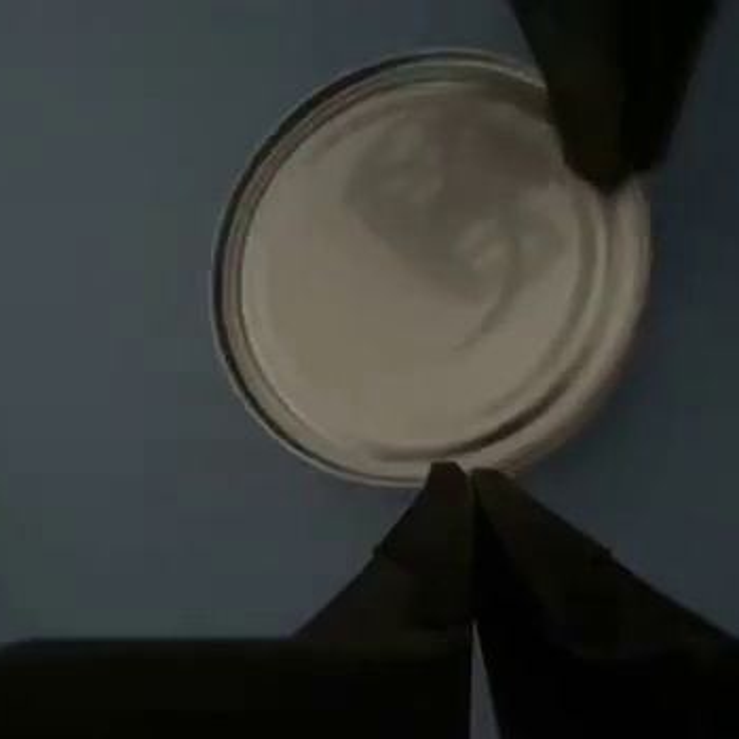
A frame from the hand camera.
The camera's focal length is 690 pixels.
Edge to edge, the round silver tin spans 3 inches.
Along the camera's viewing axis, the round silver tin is 6 inches out.
